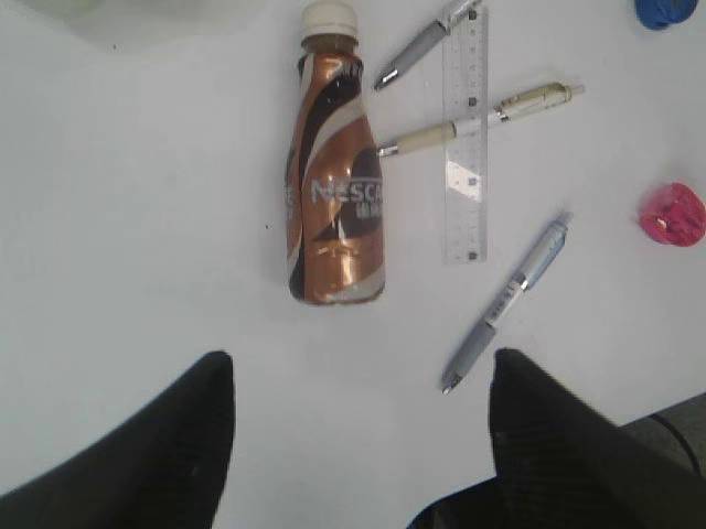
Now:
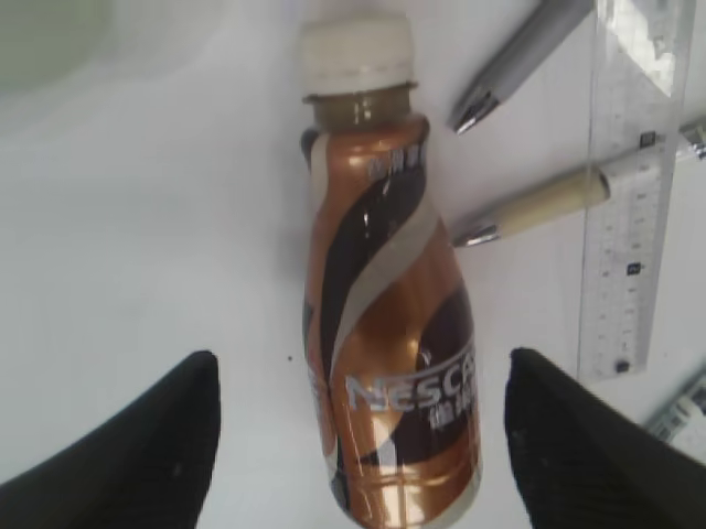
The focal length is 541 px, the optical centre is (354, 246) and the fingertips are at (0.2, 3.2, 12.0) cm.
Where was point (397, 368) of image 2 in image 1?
[340, 174]
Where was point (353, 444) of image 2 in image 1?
[312, 227]
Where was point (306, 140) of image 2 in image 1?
[300, 62]
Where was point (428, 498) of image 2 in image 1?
[354, 267]
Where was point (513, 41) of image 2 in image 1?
[406, 49]
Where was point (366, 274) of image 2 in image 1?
[327, 123]
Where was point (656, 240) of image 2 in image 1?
[483, 164]
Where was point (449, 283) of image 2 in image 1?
[369, 143]
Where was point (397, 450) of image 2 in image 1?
[338, 228]
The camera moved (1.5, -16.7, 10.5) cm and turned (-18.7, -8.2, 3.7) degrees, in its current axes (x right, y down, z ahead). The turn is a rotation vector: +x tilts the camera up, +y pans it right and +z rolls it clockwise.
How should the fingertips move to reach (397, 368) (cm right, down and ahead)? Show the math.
In image 1: (340, 174)
Lens distortion: small
With the camera's turn undone = (340, 174) rotated by (18.7, 8.2, -3.7) degrees = (410, -24)
Disparity in y = -24 - 368 = -392 px
Pixels from centre = -24 - 246 = -270 px
Depth = (focal length * move down - pixels from centre * move ahead) / disparity = (541 * (-16.7) - (-270) * 10.5) / (-392) = (-9034.7 - (-2835)) / (-392) = -6199.7 / (-392) = 15.8 cm
Right of the camera = (x - centre x) * depth / focal length = (397 - 354) * 15.8 / 541 = 1.3 cm
Down from the camera = (y - centre y) * depth / focal length = (368 - 246) * 15.8 / 541 = 3.6 cm
Offset = (right, down, depth) - fingertips = (1.3, 3.6, 15.8) - (0.2, 3.2, 12.0) = (1.1, 0.4, 3.8) cm
Would closing now pinch that exact spot? no
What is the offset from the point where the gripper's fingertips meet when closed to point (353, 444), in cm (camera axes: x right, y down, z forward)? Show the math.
In image 1: (312, 227)
Lens distortion: small
With the camera's turn undone = (312, 227) rotated by (18.7, 8.2, -3.7) degrees = (383, 42)
Disparity in y = 42 - 444 = -402 px
Pixels from centre = 42 - 246 = -204 px
Depth = (focal length * move down - pixels from centre * move ahead) / disparity = (541 * (-16.7) - (-204) * 10.5) / (-402) = (-9034.7 - (-2142)) / (-402) = -6892.7 / (-402) = 17.1 cm
Right of the camera = (x - centre x) * depth / focal length = (353 - 354) * 17.1 / 541 = 0.0 cm
Down from the camera = (y - centre y) * depth / focal length = (444 - 246) * 17.1 / 541 = 6.3 cm
Offset = (right, down, depth) - fingertips = (0.0, 6.3, 17.1) - (0.2, 3.2, 12.0) = (-0.2, 3.1, 5.1) cm
Would closing now pinch that exact spot? no
